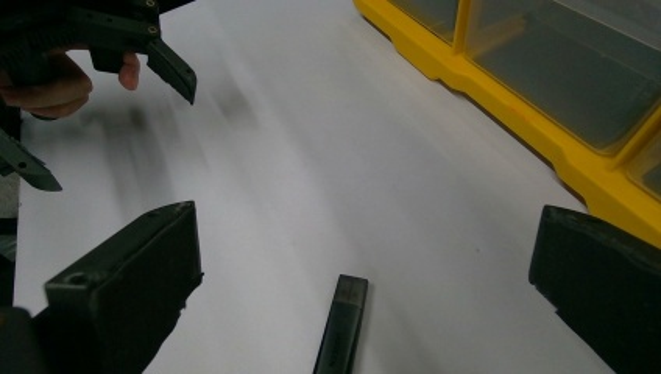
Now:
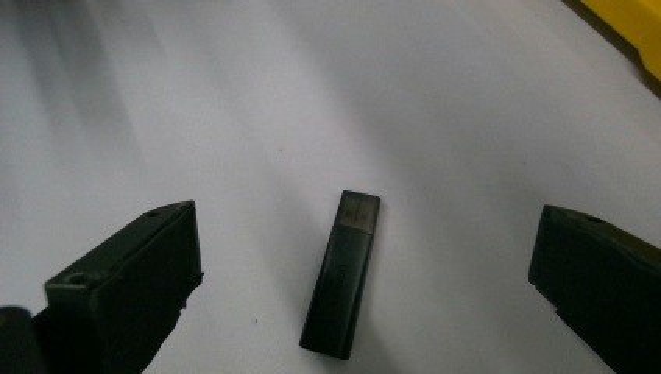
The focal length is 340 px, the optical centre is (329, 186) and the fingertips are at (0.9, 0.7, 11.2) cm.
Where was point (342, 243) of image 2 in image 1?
[339, 316]
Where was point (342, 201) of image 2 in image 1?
[338, 283]
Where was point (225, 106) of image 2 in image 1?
[251, 209]
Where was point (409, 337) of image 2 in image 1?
out of view
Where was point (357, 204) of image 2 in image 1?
[350, 285]
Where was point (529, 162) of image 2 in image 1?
[481, 249]
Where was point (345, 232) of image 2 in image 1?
[341, 307]
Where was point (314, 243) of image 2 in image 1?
[316, 318]
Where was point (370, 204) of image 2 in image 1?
[360, 285]
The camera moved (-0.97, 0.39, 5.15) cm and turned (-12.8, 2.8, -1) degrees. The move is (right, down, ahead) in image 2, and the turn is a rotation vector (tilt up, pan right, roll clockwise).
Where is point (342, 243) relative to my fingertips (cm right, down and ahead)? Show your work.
Match in image 1: (339, 316)
Lens distortion: small
With the camera's turn undone = (339, 316) rotated by (12.8, -2.8, 1) degrees = (321, 235)
Shift in x = 321 − 342 = -21 px
Pixels from centre = 321 − 329 = -8 px
Depth = (focal length × move right − pixels from centre × move ahead) ÷ shift = (340 × (-0.97) − (-8) × 5.15) ÷ (-21) = (-329.8 − (-41.2)) ÷ (-21) = -288.6 ÷ (-21) = 13.7 cm
Right of the camera = (x − centre x) × depth ÷ focal length = (342 − 329) × 13.7 ÷ 340 = 0.5 cm
Down from the camera = (y − centre y) × depth ÷ focal length = (243 − 186) × 13.7 ÷ 340 = 2.3 cm
Offset = (right, down, depth) − fingertips = (0.5, 2.3, 13.7) − (0.9, 0.7, 11.2) = (-0.4, 1.6, 2.5) cm
Between the fingers? no
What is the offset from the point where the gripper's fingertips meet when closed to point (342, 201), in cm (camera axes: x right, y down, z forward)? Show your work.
Match in image 1: (338, 283)
Lens distortion: small
With the camera's turn undone = (338, 283) rotated by (12.8, -2.8, 1) degrees = (320, 205)
Shift in x = 320 − 342 = -22 px
Pixels from centre = 320 − 329 = -9 px
Depth = (focal length × move right − pixels from centre × move ahead) ÷ shift = (340 × (-0.97) − (-9) × 5.15) ÷ (-22) = (-329.8 − (-46.35)) ÷ (-22) = -283.45 ÷ (-22) = 12.9 cm
Right of the camera = (x − centre x) × depth ÷ focal length = (342 − 329) × 12.9 ÷ 340 = 0.5 cm
Down from the camera = (y − centre y) × depth ÷ focal length = (201 − 186) × 12.9 ÷ 340 = 0.6 cm
Offset = (right, down, depth) − fingertips = (0.5, 0.6, 12.9) − (0.9, 0.7, 11.2) = (-0.4, -0.1, 1.7) cm
Between the fingers? no
